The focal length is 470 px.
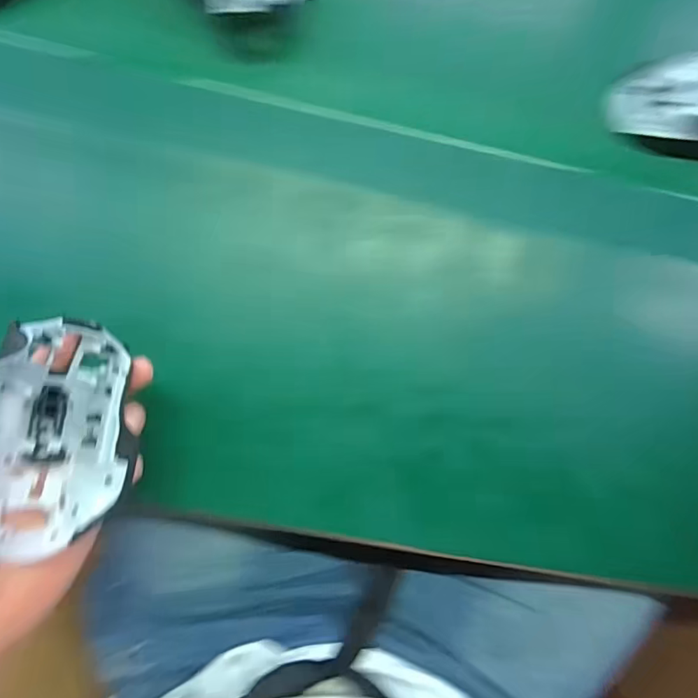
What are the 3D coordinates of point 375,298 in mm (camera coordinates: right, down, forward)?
(20, -37, 352)

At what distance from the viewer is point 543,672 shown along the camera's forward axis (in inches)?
15.64

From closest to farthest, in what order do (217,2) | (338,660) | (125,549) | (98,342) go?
(98,342), (217,2), (338,660), (125,549)

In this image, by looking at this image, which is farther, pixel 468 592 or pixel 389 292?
pixel 468 592

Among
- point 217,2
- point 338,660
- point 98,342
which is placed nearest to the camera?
point 98,342

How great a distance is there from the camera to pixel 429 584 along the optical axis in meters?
0.436

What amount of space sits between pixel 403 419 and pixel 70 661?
17.46 inches

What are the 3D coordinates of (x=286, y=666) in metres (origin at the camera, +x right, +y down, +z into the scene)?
(-0.044, 0.225, 0.334)

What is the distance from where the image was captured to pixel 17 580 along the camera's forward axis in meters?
0.243

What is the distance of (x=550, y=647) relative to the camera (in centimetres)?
40.0

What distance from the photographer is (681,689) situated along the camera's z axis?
0.522m

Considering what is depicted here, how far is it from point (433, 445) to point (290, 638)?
18.8cm

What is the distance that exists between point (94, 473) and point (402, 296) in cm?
22.7

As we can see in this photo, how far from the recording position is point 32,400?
0.248m

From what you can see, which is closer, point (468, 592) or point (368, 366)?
point (368, 366)

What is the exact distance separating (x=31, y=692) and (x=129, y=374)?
418 mm

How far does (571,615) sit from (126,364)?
40.8cm

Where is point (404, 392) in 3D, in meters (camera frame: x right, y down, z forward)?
(0.041, 0.032, 0.346)

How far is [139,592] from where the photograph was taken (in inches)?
15.23

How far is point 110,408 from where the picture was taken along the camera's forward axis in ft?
0.836

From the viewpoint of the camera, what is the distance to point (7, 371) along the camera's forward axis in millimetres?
233

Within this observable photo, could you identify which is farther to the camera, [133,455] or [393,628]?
[393,628]

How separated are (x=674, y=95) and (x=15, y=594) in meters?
0.533
